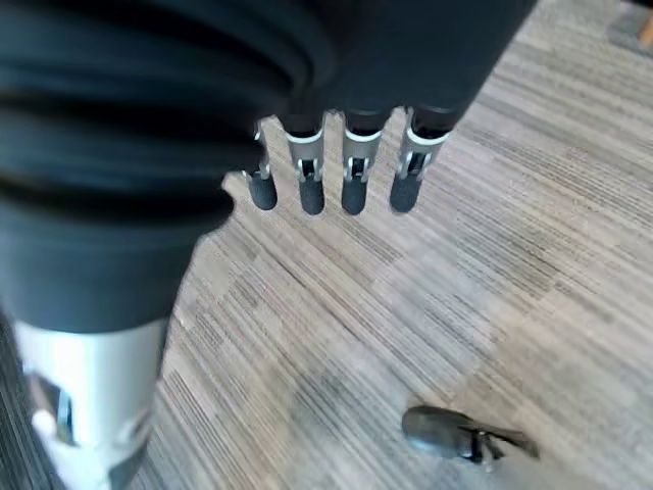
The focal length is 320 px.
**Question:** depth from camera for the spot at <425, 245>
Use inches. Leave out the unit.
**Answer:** 24

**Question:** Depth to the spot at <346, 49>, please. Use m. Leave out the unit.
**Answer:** 0.07

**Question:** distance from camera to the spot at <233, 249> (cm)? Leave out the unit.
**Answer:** 76

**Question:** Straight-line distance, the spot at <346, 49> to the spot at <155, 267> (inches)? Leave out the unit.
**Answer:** 3

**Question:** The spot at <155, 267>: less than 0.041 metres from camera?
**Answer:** no

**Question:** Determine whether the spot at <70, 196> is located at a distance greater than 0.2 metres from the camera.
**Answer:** no

